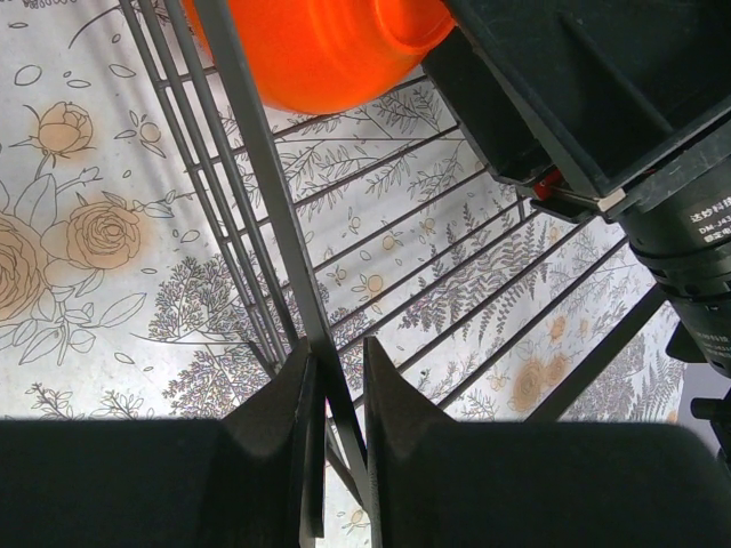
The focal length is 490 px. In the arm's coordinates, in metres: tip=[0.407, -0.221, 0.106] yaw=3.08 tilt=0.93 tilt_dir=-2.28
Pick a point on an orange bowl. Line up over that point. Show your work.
Orange bowl: pixel (334, 50)
Where the gripper would land: (217, 291)
Gap right in the picture ≈ 0.006 m
Gap up in the picture ≈ 0.087 m
Picture right, in the arm's axes = (cos(yaw), sin(yaw)) = (cos(3.08), sin(3.08)) = (-0.998, 0.062)
Picture up, in the arm's axes = (-sin(yaw), cos(yaw)) = (-0.062, -0.998)
Move = gap right * picture right + gap up * picture up = 0.006 * (-0.998, 0.062) + 0.087 * (-0.062, -0.998) = (-0.011, -0.086) m
Target = tip + move = (0.407, -0.221) + (-0.011, -0.086) = (0.396, -0.307) m
Length of the move = sqrt((-0.011)^2 + (-0.086)^2) = 0.087 m
Lined up already (within 0.02 m)? 0.087 >= 0.02, so no
